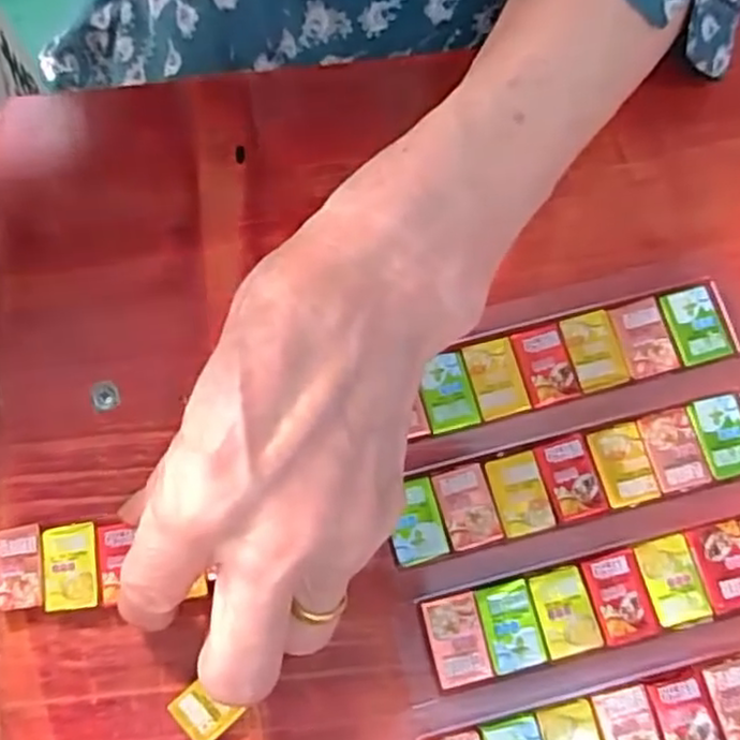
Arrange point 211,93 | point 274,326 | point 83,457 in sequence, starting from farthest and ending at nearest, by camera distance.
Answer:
point 211,93 > point 83,457 > point 274,326

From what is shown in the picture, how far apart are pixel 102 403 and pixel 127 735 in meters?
0.11

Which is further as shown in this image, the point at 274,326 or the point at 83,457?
the point at 83,457

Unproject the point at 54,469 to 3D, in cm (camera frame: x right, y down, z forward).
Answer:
(-10.5, 3.4, 24.2)

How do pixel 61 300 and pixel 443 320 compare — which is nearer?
pixel 443 320

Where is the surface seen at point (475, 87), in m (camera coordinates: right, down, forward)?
(0.029, -0.079, 0.211)

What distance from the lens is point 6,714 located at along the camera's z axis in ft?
0.72

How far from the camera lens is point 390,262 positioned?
0.19 meters

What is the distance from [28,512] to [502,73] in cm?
19.9

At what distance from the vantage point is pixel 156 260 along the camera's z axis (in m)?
0.26

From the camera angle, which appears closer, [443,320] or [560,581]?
[443,320]

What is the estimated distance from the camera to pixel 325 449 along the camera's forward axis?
6.94 inches

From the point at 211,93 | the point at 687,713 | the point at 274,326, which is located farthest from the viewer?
the point at 211,93

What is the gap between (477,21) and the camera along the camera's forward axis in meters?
0.29

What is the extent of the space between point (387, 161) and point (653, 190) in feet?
0.38

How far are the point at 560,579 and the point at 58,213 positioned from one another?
0.21m

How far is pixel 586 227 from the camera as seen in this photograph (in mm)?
266

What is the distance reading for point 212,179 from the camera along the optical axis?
26.8cm

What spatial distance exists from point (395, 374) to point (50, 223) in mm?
150

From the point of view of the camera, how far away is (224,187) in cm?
26.8

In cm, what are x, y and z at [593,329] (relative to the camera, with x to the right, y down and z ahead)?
(7.3, -1.3, 24.2)

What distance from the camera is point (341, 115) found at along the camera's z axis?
275 mm

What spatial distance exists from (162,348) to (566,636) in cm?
16.0
